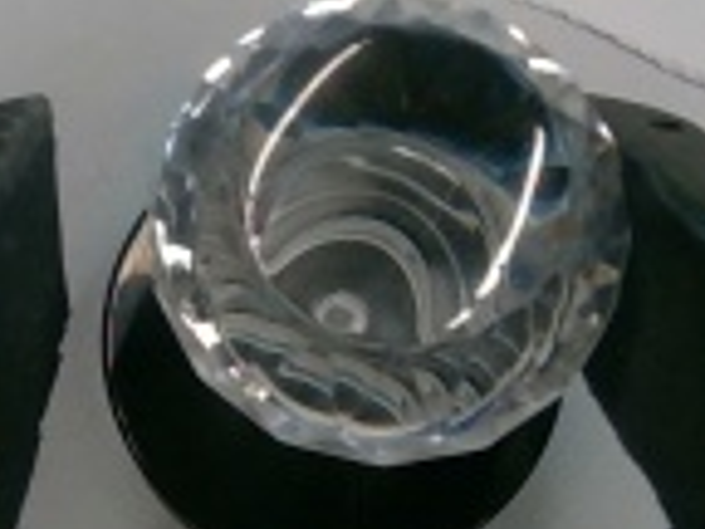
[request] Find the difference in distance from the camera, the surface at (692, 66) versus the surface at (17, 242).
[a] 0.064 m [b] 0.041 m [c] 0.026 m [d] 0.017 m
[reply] [a] 0.064 m
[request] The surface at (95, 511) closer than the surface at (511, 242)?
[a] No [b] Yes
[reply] [a] No
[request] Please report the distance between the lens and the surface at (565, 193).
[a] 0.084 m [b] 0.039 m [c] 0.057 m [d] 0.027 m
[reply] [a] 0.084 m
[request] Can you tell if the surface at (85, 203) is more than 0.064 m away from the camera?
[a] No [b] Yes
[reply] [b] Yes
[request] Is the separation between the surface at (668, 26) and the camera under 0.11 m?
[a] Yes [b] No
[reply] [b] No
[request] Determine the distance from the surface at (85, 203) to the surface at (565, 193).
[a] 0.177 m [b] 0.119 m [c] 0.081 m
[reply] [c] 0.081 m
